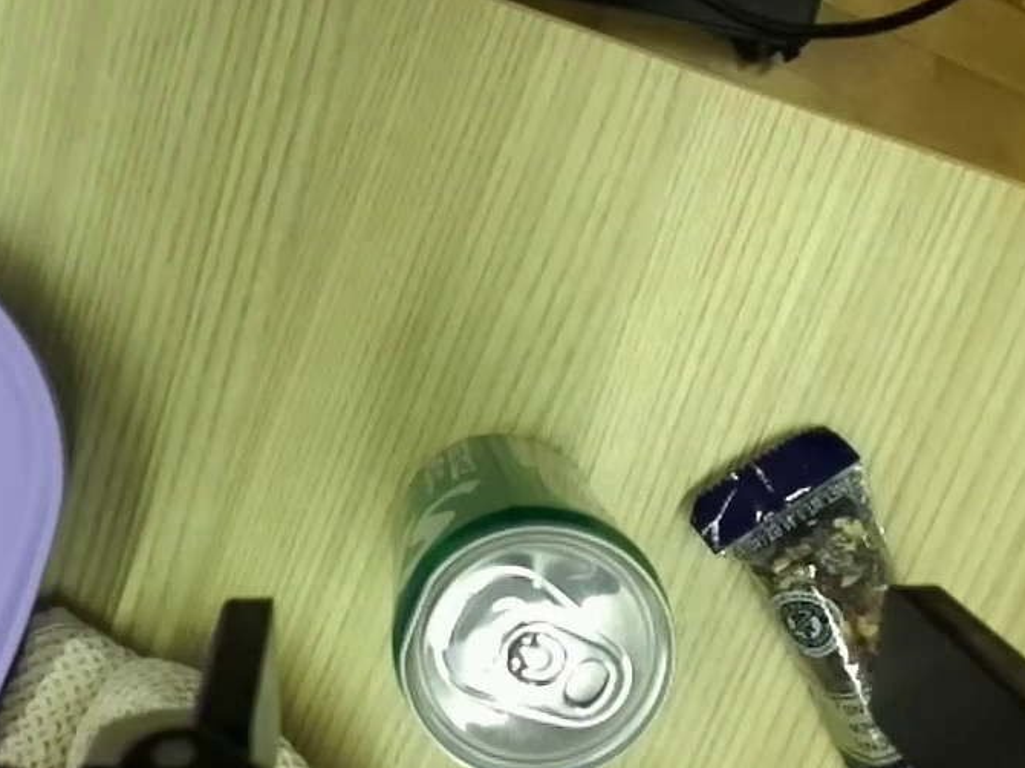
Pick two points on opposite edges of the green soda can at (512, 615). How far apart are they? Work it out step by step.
True span ≈ 5.2 cm
Edges: (407, 697), (620, 532)
Apparent span = √((620 - 407)² + (697 - 532)²) = 269 px
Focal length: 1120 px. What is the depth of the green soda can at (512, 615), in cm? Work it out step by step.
Depth = focal length · true span / apparent span = 1120 · 5.2 / 269 = 21.7 cm
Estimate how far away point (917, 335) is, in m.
0.302
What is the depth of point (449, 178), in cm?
29.9
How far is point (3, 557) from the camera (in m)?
0.327
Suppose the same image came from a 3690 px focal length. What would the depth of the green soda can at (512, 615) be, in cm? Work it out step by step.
Depth = focal length · true span / apparent span = 3690 · 5.2 / 269 = 71.3 cm
